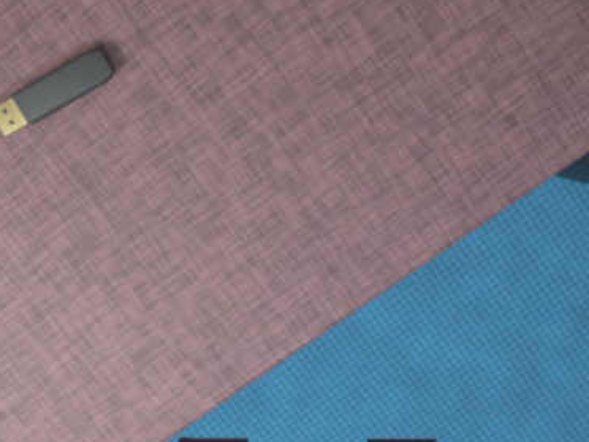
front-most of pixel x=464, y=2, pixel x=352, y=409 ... pixel x=464, y=2
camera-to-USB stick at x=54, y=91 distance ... 33.2 cm
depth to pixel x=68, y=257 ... 35.0 cm
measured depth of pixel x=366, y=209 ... 34.5 cm
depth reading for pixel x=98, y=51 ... 33.0 cm
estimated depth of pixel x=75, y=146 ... 34.3 cm
